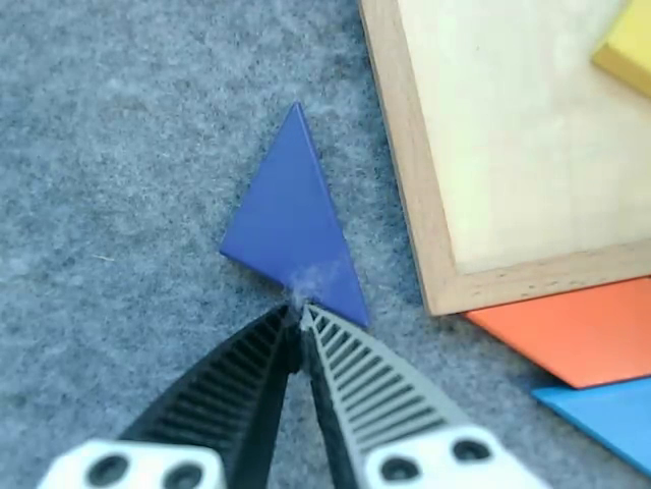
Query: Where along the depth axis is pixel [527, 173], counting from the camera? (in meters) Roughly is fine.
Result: 0.12
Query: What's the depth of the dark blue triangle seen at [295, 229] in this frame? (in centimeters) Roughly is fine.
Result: 12
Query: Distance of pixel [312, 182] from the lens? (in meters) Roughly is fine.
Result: 0.12
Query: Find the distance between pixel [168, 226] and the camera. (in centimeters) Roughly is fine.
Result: 13
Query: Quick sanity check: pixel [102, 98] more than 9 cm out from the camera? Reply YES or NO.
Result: YES
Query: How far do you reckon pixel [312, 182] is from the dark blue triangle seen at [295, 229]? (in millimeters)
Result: 13
